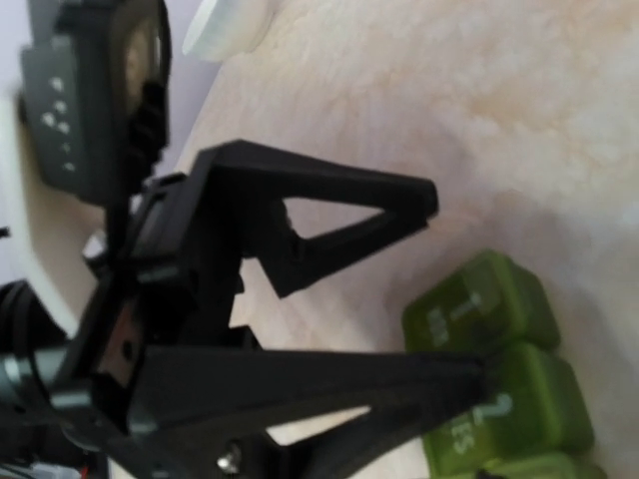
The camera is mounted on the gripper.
Is point column 405, row 451 or point column 175, row 384 the nearer one? Return JSON. -> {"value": "point column 175, row 384"}
I want to know how far point column 397, row 273 is from the camera. Give it in cm. Return JSON. -> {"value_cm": 20.6}
Estimate depth: point column 21, row 273. Give it in cm. Return JSON. -> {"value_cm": 67.9}
Let me check the distance from point column 405, row 451 to point column 397, row 273. Give it in cm. Return JSON. -> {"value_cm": 7.1}
distance from camera to point column 447, row 308 in cm? Return JSON. -> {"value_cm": 14.3}
